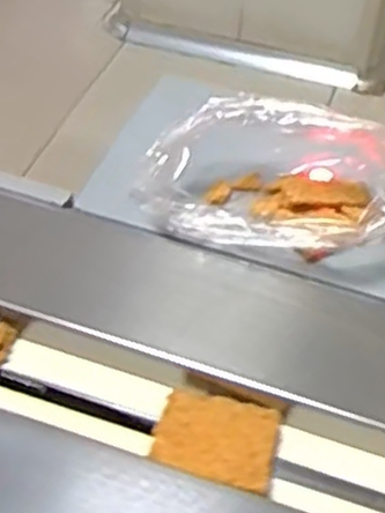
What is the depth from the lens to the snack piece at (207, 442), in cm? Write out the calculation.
Edge pixels: (155, 424), (275, 456)
True span across the line of sight: about 9.4 cm
Span in pixels = sqrt((275 - 155)^2 + (456 - 424)^2) = 124 px
Focal length: about 840 px
Depth = focal length * true span / span in pixels = 840 * 9.4 / 124 = 63.7 cm
